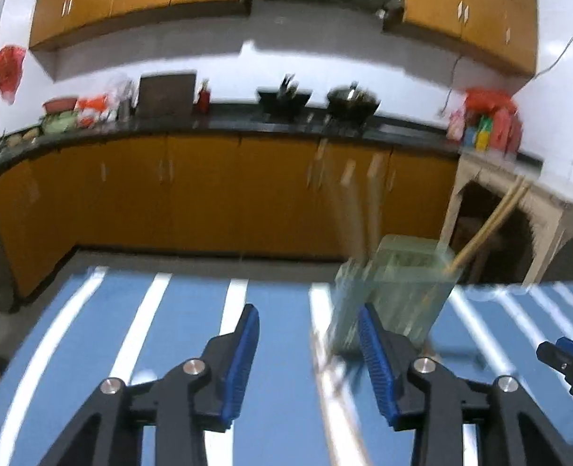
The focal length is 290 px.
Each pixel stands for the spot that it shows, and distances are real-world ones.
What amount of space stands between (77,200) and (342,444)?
1873 millimetres

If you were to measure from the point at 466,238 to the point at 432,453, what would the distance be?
1535 mm

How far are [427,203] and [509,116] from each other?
98.2cm

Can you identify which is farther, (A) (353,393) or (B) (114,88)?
(B) (114,88)

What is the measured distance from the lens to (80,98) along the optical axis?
1596mm

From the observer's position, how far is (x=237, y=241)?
1.618m

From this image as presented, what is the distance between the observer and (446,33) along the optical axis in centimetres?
124.7

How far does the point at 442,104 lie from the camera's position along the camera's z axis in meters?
1.774

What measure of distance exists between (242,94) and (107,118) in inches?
39.41

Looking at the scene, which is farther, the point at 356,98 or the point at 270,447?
the point at 356,98

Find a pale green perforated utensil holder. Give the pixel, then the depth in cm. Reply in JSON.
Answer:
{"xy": [393, 292], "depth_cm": 28.8}

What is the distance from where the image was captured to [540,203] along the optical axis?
29.84 inches

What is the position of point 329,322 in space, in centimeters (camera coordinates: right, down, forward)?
(6.2, 13.1, 40.6)

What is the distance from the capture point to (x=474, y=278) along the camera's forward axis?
1.223 meters

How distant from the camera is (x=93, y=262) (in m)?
1.534

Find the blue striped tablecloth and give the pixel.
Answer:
(178, 358)

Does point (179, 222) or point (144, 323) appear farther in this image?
point (179, 222)

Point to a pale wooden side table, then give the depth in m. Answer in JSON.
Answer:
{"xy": [541, 221], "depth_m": 0.755}

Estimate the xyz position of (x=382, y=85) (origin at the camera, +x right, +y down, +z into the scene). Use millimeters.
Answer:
(641, -1024, 1735)

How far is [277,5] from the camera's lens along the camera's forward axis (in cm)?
149.0
